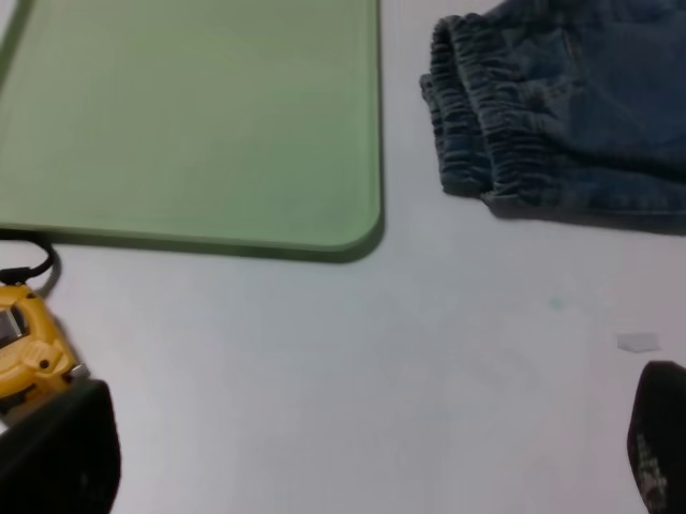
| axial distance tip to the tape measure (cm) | 18.6 |
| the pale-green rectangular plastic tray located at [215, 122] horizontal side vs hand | left |
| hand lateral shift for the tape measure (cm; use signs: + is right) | -16.0 |
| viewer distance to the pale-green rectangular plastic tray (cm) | 46.1 |
